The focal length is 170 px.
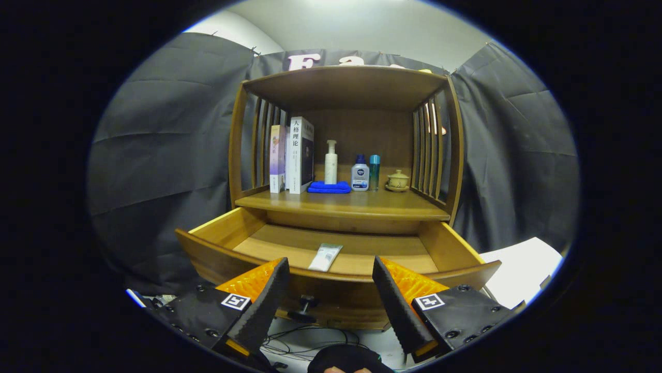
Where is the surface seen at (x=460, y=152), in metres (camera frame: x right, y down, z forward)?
(0.265, -0.099, 0.278)

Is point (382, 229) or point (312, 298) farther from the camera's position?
point (382, 229)

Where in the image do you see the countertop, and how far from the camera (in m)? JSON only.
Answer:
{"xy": [341, 203], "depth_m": 0.413}

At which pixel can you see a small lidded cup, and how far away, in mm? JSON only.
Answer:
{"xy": [397, 180], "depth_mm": 549}

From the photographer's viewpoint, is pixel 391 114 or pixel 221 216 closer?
pixel 221 216

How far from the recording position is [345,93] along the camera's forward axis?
452mm

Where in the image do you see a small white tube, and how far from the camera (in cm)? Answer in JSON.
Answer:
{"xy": [325, 256], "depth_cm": 34.4}

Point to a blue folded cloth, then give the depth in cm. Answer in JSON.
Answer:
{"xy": [329, 187], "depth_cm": 52.2}

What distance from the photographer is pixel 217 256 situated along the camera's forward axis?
0.177 m

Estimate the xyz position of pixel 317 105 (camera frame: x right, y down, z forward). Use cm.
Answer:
(-6.6, -39.0, 57.7)

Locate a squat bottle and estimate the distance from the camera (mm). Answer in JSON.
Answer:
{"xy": [360, 176], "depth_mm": 556}

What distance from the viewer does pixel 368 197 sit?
47.8cm

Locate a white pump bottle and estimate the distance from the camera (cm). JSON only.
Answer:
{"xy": [331, 162], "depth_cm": 56.5}

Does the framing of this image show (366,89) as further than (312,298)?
Yes

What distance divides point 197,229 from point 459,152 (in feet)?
1.827

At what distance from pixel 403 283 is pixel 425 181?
472 millimetres

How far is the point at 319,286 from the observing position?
15.6 cm

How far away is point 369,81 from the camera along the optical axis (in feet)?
1.152

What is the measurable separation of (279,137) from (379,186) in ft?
1.382

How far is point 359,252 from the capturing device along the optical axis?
1.226ft

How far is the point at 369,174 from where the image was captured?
56.5cm

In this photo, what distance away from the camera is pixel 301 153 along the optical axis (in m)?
0.490

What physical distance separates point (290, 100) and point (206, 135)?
630 mm
